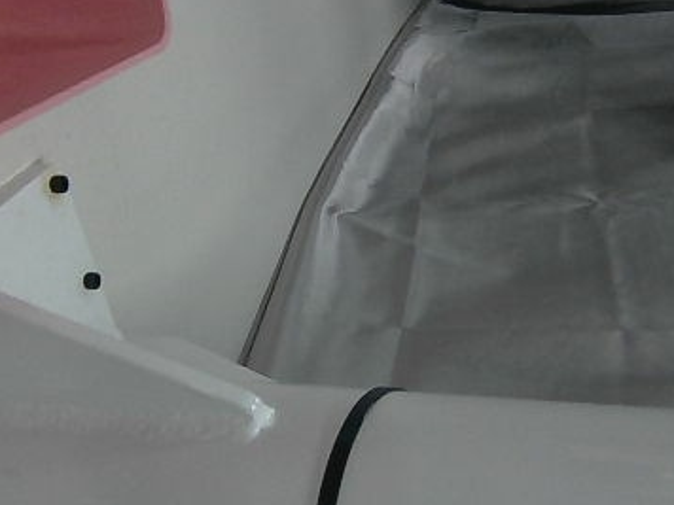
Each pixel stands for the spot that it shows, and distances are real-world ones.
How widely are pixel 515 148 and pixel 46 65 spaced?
2.374 ft

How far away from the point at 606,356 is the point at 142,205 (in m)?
0.398

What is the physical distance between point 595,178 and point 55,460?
720mm

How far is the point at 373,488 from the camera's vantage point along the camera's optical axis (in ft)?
1.057

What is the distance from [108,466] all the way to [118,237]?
0.213 meters

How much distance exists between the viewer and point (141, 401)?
35.7cm

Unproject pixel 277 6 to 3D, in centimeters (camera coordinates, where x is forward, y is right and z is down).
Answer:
(77.1, -5.3, -21.9)

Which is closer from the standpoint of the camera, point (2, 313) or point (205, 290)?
point (2, 313)

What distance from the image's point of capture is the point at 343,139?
0.948 meters

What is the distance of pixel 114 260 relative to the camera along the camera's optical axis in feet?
1.759

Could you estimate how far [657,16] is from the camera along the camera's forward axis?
50.34 inches

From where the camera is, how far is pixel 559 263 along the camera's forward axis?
0.826m

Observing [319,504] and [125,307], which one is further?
[125,307]

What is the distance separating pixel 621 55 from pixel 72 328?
1.009 meters

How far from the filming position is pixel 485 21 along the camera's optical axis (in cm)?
132.1

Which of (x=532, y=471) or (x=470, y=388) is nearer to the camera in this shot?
(x=532, y=471)

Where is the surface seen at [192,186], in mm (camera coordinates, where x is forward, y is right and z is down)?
(630, -104, -48)

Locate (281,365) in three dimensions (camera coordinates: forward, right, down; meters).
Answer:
(0.721, -0.045, 0.093)

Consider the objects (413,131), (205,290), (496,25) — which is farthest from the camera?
(496,25)

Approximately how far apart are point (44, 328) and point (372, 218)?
551mm

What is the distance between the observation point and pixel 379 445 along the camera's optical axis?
1.094 ft

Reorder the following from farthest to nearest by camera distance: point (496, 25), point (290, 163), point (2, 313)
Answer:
point (496, 25) > point (290, 163) > point (2, 313)

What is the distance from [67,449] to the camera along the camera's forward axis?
36.3cm
